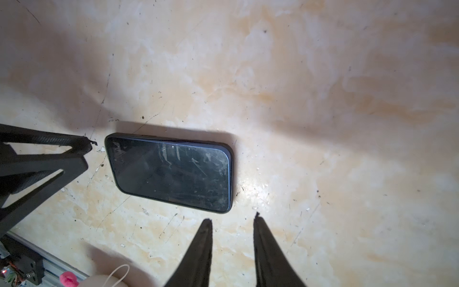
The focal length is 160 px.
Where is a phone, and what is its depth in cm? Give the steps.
Position in the image: (172, 170)
Opposite edges: (165, 202), (171, 138)
Size in pixels = sqrt((171 - 165)^2 + (202 - 138)^2) = 64 px
Physical size: about 7.5 cm
Distance from the camera = focal length * physical size / size in pixels = 160 * 7.5 / 64 = 18.8 cm
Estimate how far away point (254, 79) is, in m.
0.142
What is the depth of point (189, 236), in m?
0.205
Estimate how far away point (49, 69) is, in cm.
19.6
